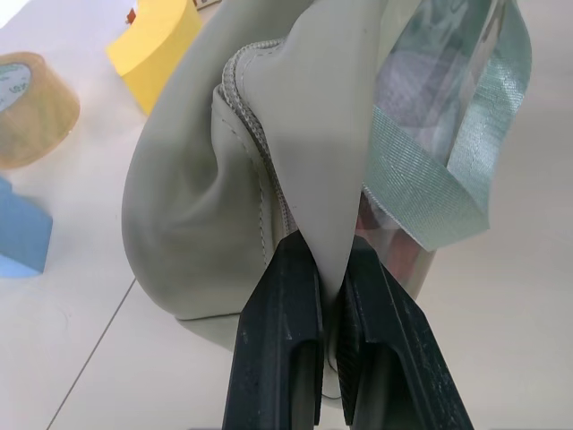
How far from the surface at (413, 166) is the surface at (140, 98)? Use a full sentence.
distance from the surface at (140, 98) to the surface at (413, 166) is roughly 26.6cm
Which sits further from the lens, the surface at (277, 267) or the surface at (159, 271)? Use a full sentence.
When the surface at (159, 271) and the surface at (277, 267) are compared by camera distance, the farther is the surface at (159, 271).
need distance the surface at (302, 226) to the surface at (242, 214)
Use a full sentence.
The surface at (242, 214) lies at a distance from the surface at (302, 226) of about 2.5cm.
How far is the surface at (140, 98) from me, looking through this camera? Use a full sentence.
From the lens, the surface at (140, 98) is about 29.8cm away.
